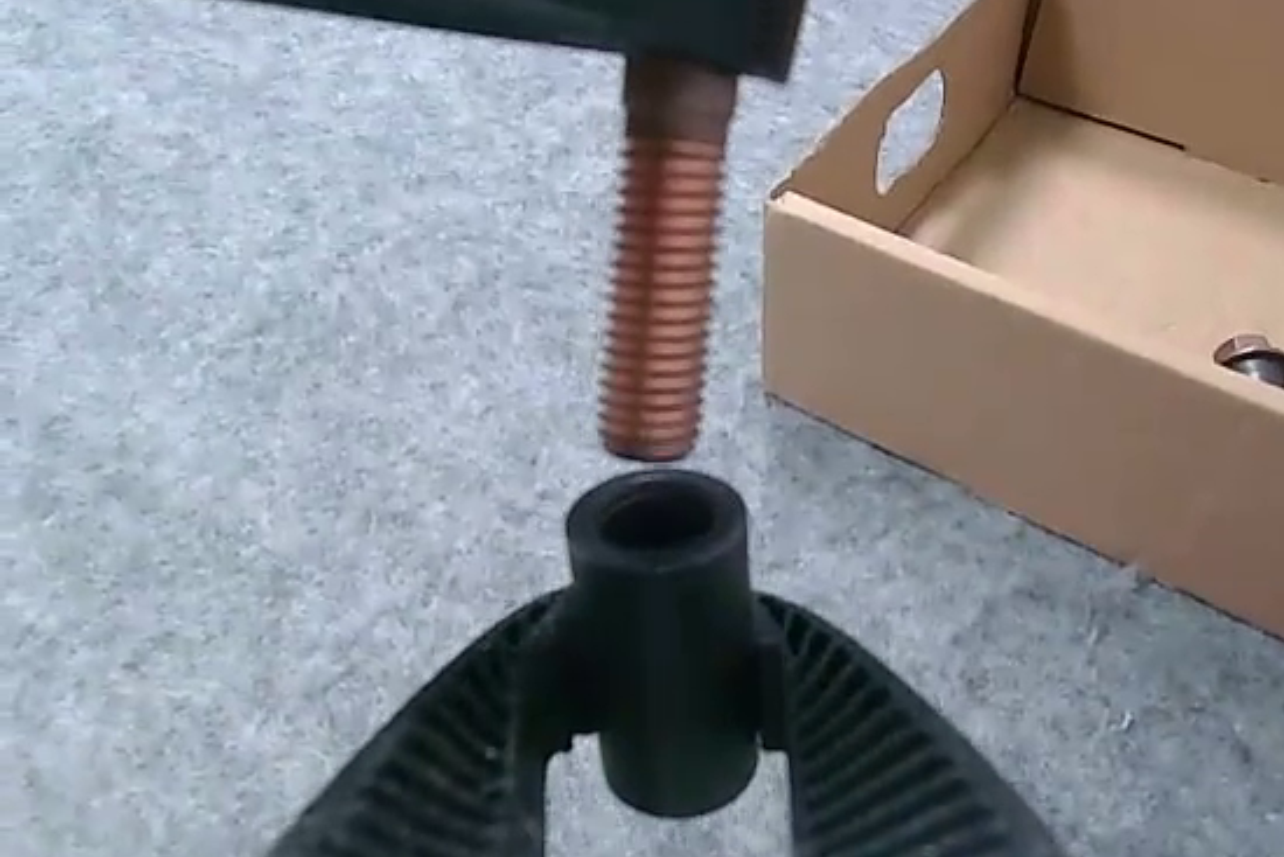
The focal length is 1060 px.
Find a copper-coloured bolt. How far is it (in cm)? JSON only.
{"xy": [682, 106], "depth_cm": 9.2}
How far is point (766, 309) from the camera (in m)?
0.268
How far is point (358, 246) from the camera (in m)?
0.339
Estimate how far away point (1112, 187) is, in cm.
35.4
